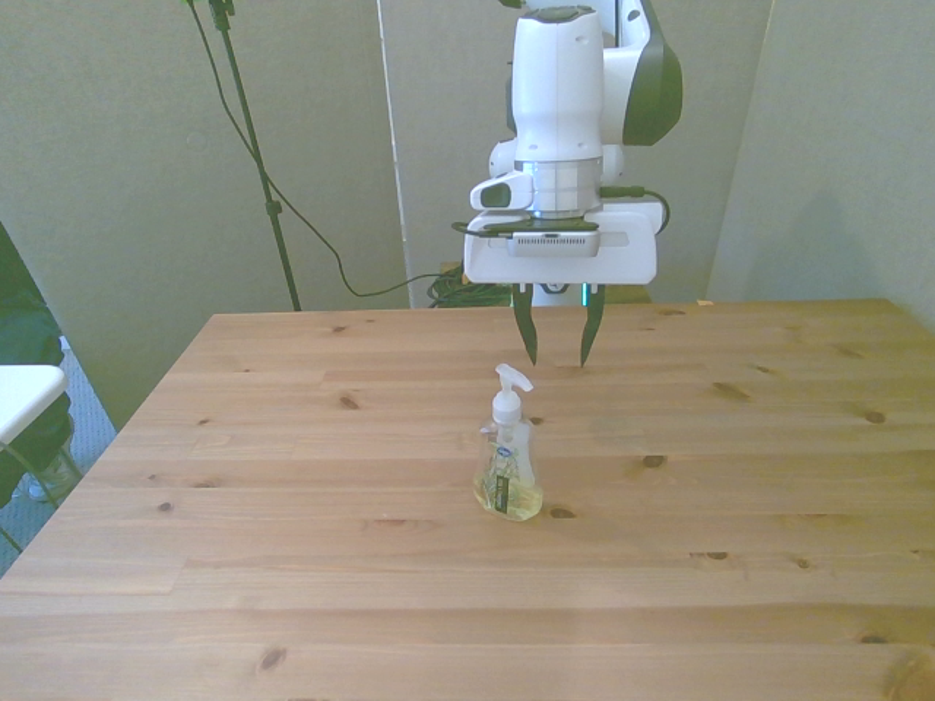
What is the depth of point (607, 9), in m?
0.671
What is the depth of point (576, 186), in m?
0.533
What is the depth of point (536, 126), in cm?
52.1
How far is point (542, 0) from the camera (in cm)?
70.5
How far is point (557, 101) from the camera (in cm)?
50.4
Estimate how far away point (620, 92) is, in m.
0.568
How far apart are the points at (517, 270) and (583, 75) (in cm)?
19.1
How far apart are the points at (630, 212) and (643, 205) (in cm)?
1.9
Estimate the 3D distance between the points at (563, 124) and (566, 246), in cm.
11.7
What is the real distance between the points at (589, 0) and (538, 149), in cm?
28.5
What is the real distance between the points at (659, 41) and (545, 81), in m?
0.169
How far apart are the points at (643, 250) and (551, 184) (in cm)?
11.3
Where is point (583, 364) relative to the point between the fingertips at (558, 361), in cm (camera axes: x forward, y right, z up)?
-1.8, 2.4, -0.3
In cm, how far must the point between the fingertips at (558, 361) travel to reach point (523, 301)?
8.3
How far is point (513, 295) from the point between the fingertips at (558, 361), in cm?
9.4
